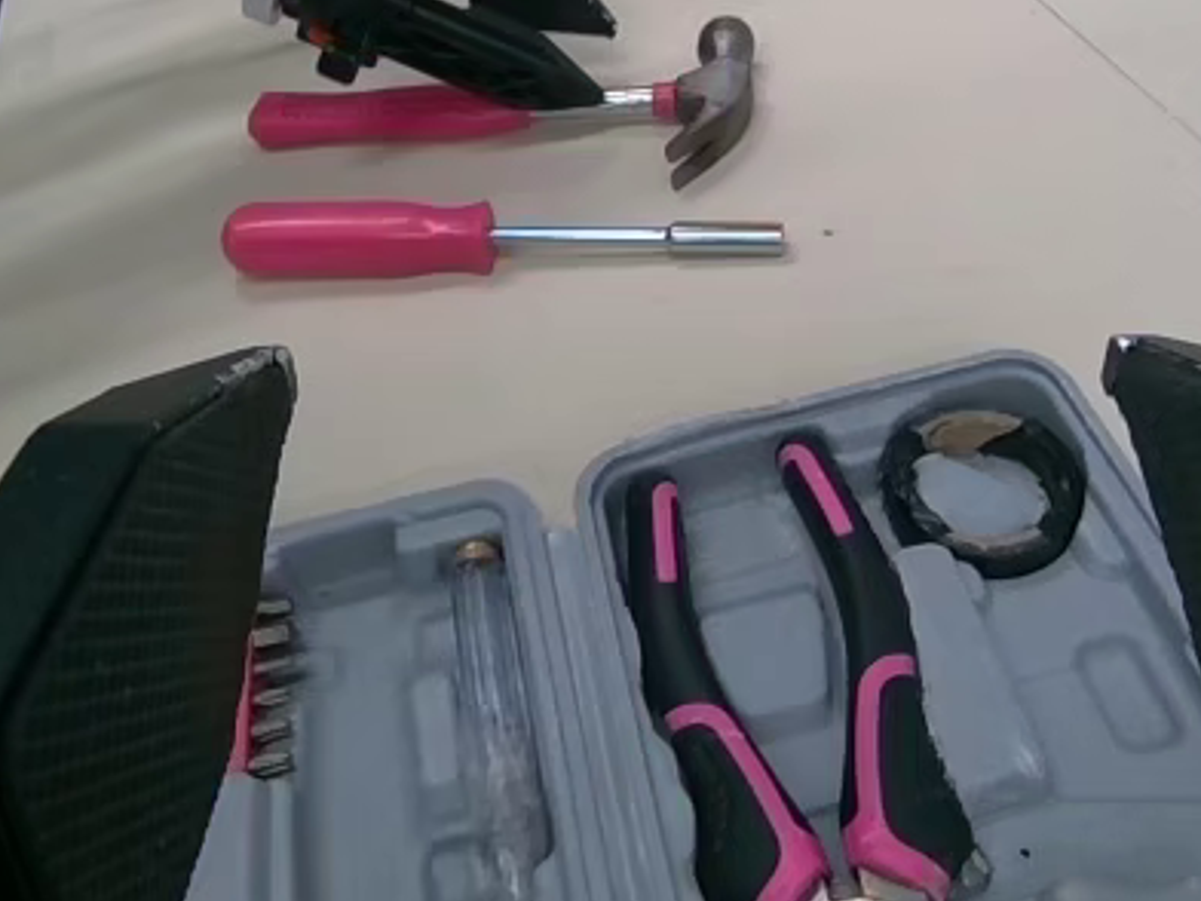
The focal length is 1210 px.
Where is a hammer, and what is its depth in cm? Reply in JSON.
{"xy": [712, 96], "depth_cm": 38.9}
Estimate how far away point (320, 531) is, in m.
0.280
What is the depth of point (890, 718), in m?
0.228
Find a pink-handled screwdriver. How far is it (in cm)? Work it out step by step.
Location: (277, 240)
Edges: (222, 239), (782, 239)
Size in pixels = 782 - 222 = 560 px
Real size ≈ 16.9 cm
Distance from the camera = focal length * real size / size in pixels = 1210 * 16.9 / 560 = 36.5 cm
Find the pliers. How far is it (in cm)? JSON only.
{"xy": [908, 838], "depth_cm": 21.1}
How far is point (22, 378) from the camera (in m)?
0.364
